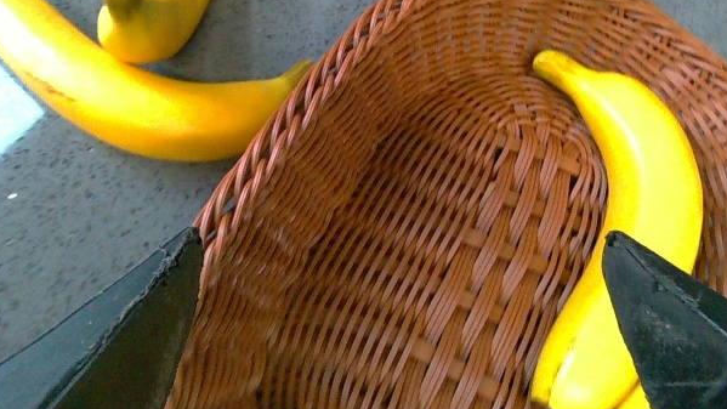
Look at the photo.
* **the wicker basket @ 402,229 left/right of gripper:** right
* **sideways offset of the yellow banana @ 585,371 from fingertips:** right by 3.1in
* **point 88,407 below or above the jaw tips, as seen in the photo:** below
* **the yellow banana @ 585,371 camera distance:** 7.4in
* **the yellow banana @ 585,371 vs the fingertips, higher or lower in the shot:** lower
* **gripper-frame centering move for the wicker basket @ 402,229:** right by 0.4in, then down by 3.4in
